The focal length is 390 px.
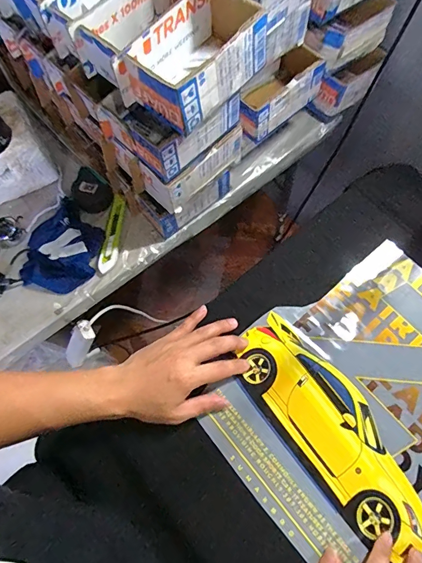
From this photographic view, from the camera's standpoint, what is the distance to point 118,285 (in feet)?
2.388

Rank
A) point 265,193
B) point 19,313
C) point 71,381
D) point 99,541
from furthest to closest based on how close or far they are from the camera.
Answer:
1. point 265,193
2. point 19,313
3. point 71,381
4. point 99,541

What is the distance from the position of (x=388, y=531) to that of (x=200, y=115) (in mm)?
517

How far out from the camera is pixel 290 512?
43.8 centimetres

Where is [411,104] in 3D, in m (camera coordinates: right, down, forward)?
(0.394, -0.348, 0.754)

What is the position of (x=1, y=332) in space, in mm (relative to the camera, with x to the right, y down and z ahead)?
(-364, 88, 675)

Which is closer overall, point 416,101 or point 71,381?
point 71,381

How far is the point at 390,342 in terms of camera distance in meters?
0.496

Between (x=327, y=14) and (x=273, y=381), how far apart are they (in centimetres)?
59.5

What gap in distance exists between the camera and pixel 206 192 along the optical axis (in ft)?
2.214

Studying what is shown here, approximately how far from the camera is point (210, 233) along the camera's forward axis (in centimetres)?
149.9

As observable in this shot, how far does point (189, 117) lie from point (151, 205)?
0.258 m

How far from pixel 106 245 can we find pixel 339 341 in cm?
43.2

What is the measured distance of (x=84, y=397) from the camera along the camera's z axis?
425 millimetres

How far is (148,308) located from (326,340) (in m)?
1.122

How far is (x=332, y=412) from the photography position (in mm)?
469

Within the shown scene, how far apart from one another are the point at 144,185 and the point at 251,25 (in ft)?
0.949

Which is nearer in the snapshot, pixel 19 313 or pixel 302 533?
pixel 302 533

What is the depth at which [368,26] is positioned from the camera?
26.28 inches

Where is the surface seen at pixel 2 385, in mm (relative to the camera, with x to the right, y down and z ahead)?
(-213, 107, 399)

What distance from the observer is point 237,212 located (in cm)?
149.1

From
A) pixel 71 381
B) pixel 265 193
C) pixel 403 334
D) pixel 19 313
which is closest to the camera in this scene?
pixel 71 381

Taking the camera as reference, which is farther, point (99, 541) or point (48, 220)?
point (48, 220)
